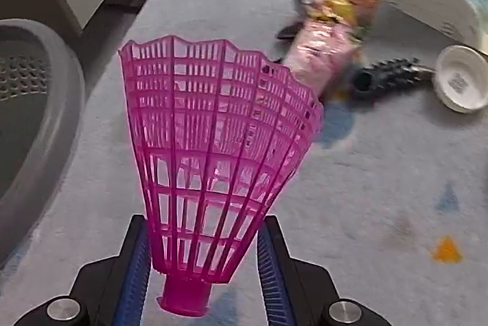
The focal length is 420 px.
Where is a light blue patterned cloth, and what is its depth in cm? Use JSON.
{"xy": [404, 163], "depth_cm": 21.2}
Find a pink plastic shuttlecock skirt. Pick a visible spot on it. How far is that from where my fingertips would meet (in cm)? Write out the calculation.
Where the fingertips would meet: at (205, 251), depth ≈ 12.9 cm
Pink plastic shuttlecock skirt: at (221, 122), depth ≈ 10.3 cm
Ahead = object depth - fingertip depth = 10.3 - 12.9 = -2.6 cm
Right of the fingertips ≈ 0.4 cm
Down from the fingertips ≈ -3.9 cm
Total distance = sqrt(ahead^2 + right^2 + down^2) = sqrt((-2.6)^2 + 0.4^2 + (-3.9)^2) = 4.7 cm
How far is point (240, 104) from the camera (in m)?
0.103
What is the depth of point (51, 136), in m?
0.255
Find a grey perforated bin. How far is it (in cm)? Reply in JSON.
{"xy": [15, 70], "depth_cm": 39.2}
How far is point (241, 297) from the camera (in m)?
0.194
